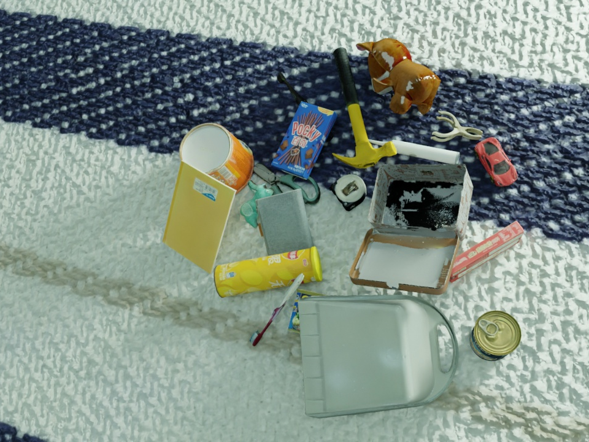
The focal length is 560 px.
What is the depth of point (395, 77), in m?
1.123
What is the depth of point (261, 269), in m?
1.109
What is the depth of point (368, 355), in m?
0.977
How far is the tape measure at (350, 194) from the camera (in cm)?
117.2
